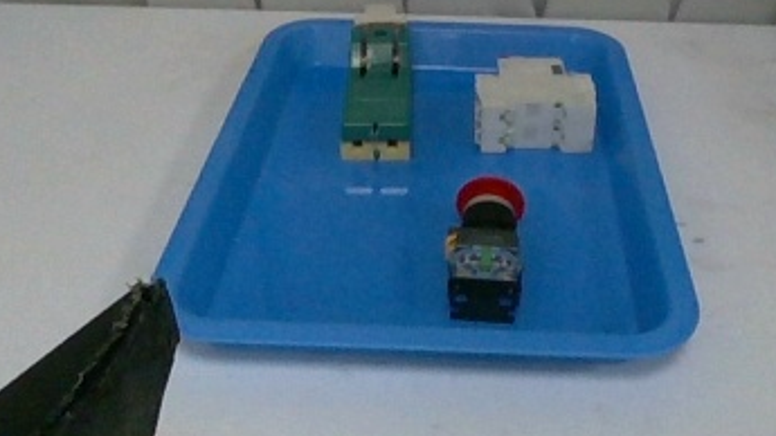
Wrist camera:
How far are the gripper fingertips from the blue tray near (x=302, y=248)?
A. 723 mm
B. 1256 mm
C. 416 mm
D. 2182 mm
C. 416 mm
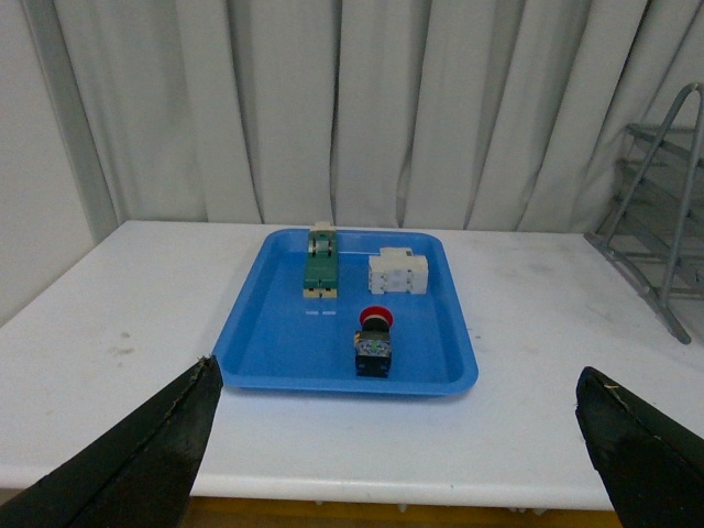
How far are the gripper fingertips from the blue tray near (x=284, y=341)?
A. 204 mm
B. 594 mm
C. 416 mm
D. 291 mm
C. 416 mm
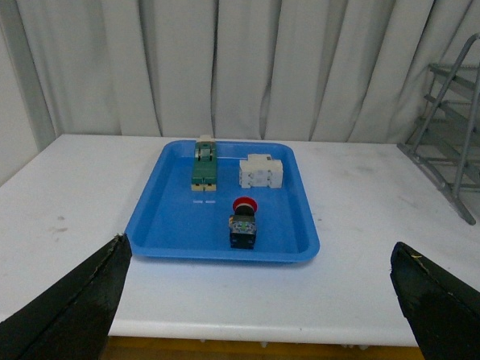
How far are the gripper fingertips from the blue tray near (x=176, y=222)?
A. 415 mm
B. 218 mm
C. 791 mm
A. 415 mm
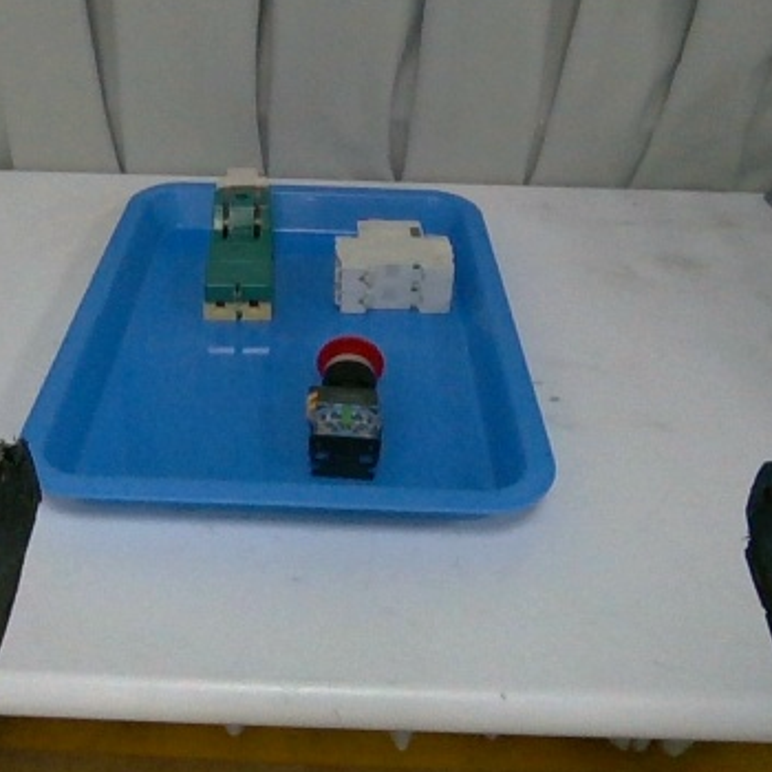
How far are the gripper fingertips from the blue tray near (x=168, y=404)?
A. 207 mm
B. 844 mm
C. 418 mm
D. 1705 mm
C. 418 mm
